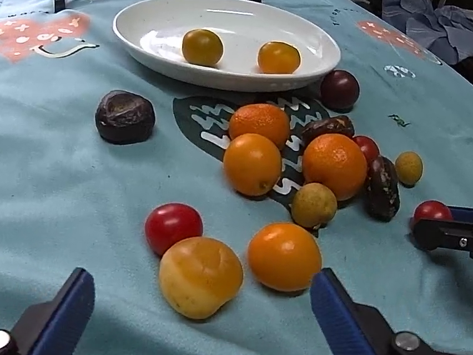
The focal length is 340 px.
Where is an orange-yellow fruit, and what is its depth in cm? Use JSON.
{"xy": [283, 253], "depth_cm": 15.9}
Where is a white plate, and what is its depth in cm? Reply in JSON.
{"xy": [150, 27], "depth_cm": 39.1}
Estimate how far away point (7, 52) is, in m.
0.327
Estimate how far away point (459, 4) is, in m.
1.098
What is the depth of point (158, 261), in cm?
17.9
